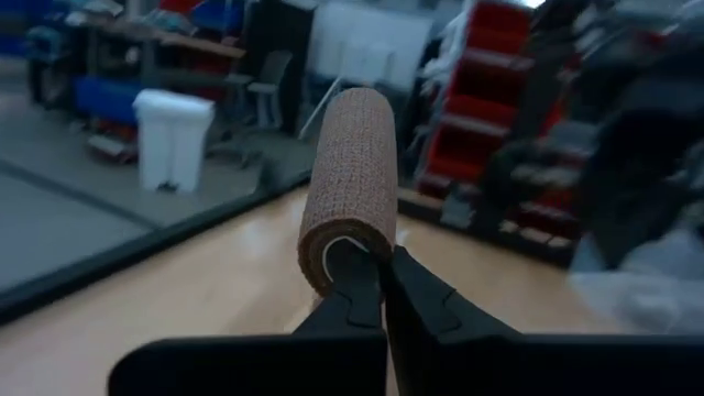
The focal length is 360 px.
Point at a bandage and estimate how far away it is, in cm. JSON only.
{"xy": [352, 175], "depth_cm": 11.7}
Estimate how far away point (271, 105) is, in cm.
339.7
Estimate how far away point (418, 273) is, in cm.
8.4
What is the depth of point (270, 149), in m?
4.315
